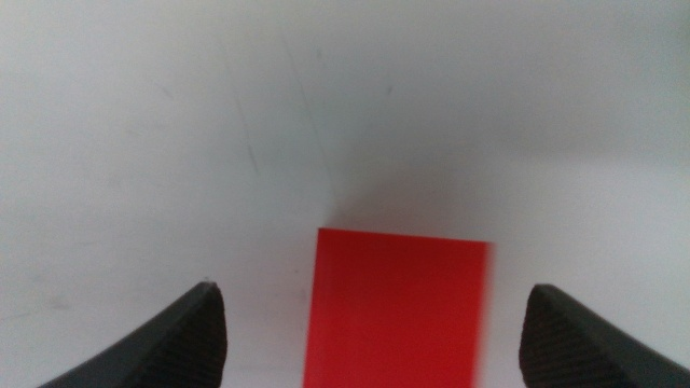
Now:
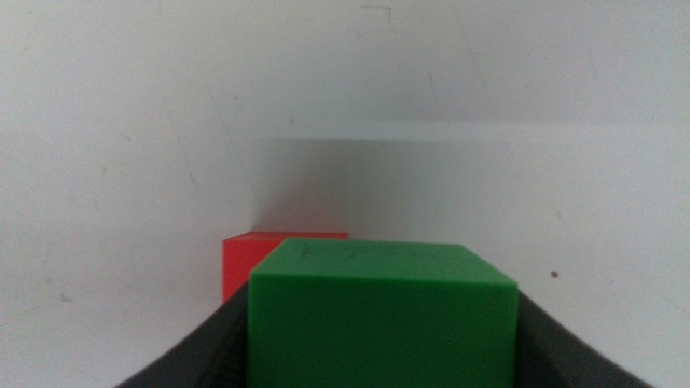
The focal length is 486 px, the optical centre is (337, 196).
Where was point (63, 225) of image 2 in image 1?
[66, 204]
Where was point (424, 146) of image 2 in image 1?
[552, 137]
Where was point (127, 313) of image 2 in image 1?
hidden
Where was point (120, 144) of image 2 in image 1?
[157, 102]
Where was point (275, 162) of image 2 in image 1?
[361, 141]
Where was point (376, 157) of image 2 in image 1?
[491, 147]
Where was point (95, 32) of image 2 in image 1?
out of view
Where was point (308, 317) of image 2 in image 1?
moved
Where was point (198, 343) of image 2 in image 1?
on the gripper
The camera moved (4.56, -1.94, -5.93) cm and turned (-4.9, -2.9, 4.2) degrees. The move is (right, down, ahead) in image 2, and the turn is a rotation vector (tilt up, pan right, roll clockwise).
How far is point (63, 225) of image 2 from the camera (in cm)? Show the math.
Match in image 1: (66, 204)
Lens distortion: small
Without the rotation = (66, 204) rotated by (4.9, 2.9, -4.2) degrees = (97, 181)
Shift in y = 181 - 225 = -44 px
Pixels from centre = 181 - 196 = -15 px
Depth = (focal length × move down - pixels from centre × move ahead) / shift = (486 × (-1.94) - (-15) × (-5.93)) / (-44) = (-942.84 - 88.95) / (-44) = -1031.79 / (-44) = 23.4 cm
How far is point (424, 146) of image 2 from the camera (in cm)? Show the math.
Match in image 1: (552, 137)
Lens distortion: small
Without the rotation = (552, 137) rotated by (4.9, 2.9, -4.2) degrees = (579, 75)
Shift in x = 579 - 424 = 155 px
Pixels from centre = 579 - 337 = 242 px
Depth = (focal length × move right - pixels from centre × move ahead) / shift = (486 × 4.56 - 242 × (-5.93)) / 155 = (2216.16 - (-1435.06)) / 155 = 3651.22 / 155 = 23.6 cm
